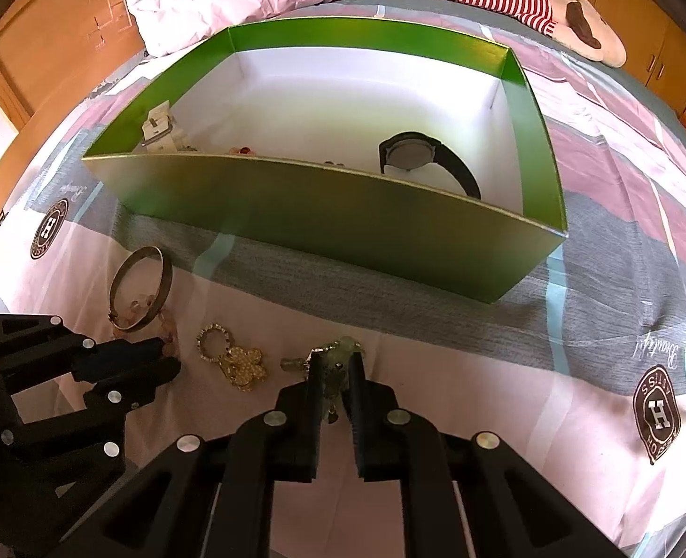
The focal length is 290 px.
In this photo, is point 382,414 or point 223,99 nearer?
point 382,414

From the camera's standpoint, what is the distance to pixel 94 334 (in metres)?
0.147

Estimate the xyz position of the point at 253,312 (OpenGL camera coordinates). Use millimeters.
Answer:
(-48, -18, -149)

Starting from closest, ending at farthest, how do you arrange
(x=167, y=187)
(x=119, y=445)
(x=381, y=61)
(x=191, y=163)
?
(x=119, y=445) → (x=191, y=163) → (x=167, y=187) → (x=381, y=61)

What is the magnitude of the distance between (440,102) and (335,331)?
22.3cm

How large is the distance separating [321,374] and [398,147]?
0.439 ft

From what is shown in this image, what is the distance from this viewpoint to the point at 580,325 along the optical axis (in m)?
0.134

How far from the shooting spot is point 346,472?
0.114m

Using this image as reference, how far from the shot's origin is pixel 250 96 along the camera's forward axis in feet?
0.788

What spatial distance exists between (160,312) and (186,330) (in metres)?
0.025

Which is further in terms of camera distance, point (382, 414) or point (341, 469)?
point (341, 469)

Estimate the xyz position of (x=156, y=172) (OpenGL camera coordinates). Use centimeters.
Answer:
(-9.7, 5.7, -12.2)

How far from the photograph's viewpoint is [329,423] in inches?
4.88

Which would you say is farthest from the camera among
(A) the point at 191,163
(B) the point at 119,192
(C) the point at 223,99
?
(C) the point at 223,99

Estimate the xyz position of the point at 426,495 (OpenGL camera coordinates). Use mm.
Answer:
(19, -47, -48)

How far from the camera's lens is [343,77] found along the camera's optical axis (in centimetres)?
23.6

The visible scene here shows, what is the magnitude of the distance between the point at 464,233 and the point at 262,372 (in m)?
0.108

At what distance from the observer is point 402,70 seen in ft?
0.694

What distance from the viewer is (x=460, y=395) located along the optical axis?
0.413 ft

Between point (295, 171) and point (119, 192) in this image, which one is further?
point (119, 192)

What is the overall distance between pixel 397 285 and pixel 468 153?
0.125m

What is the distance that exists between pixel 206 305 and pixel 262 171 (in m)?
0.088

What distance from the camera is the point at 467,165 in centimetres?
18.5
